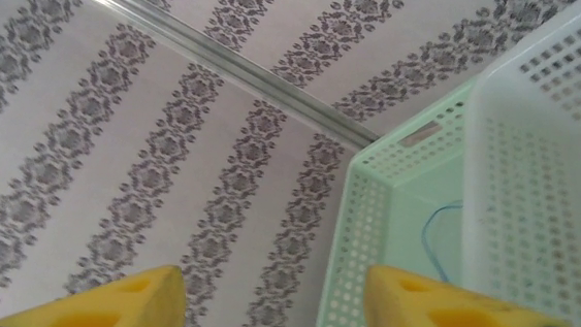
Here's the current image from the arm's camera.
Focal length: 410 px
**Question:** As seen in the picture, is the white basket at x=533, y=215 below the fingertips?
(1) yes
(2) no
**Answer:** (2)

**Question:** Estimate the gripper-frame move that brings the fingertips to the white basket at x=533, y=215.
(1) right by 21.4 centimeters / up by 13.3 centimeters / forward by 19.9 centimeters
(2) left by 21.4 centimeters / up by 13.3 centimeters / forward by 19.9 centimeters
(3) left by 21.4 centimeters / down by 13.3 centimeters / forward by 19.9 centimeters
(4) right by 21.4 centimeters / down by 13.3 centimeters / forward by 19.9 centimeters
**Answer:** (4)

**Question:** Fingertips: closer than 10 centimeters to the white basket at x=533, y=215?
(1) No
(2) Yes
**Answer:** (1)

